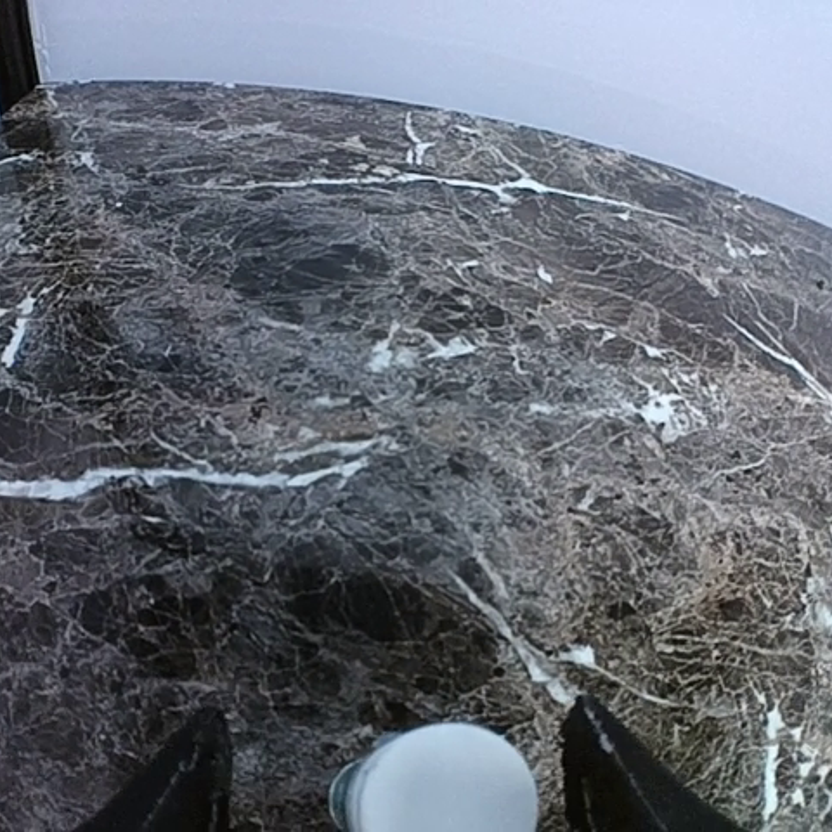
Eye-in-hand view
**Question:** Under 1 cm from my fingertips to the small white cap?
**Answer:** No.

